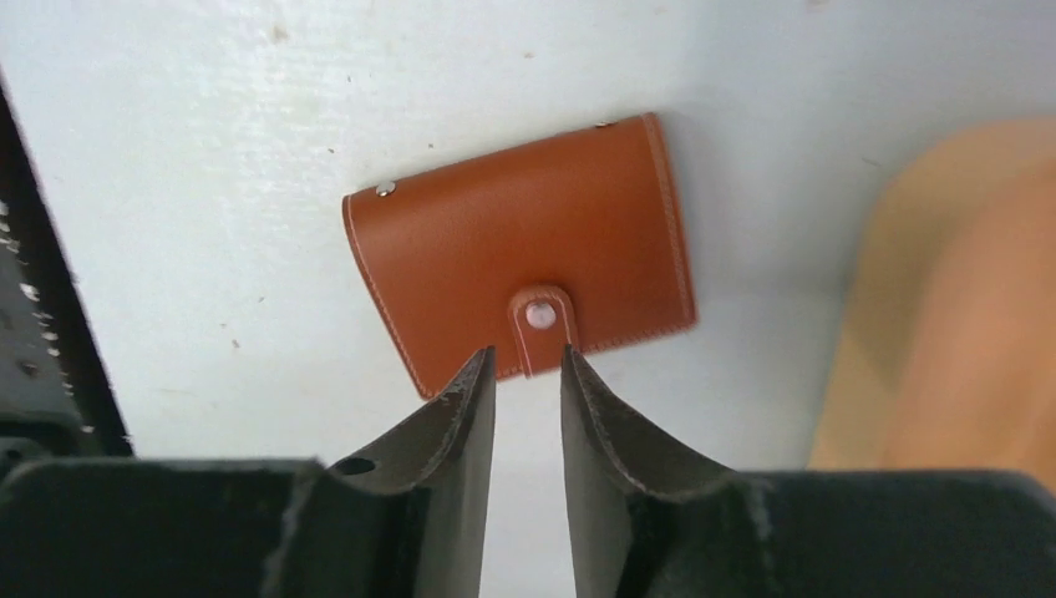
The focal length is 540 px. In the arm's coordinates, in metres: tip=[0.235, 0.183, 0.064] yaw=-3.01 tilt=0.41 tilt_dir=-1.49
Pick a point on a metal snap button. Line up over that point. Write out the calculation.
Metal snap button: at (541, 314)
Going straight down, the gripper lands at: (525, 303)
Offset right in the picture: about 0.006 m
Offset up in the picture: about -0.004 m
Picture right, in the arm's axes = (cos(yaw), sin(yaw)) = (cos(-3.01), sin(-3.01)) = (-0.991, -0.131)
Picture up, in the arm's axes = (-sin(yaw), cos(yaw)) = (0.131, -0.991)
Move = offset right * picture right + offset up * picture up = 0.006 * (-0.991, -0.131) + (-0.004) * (0.131, -0.991) = (-0.006, 0.003) m
New position = tip + move = (0.235, 0.183) + (-0.006, 0.003) = (0.229, 0.186) m
Length of the move = sqrt((-0.006)^2 + 0.003^2) = 0.007 m
Already lined up (within 0.02 m)? 0.007 < 0.02, so yes
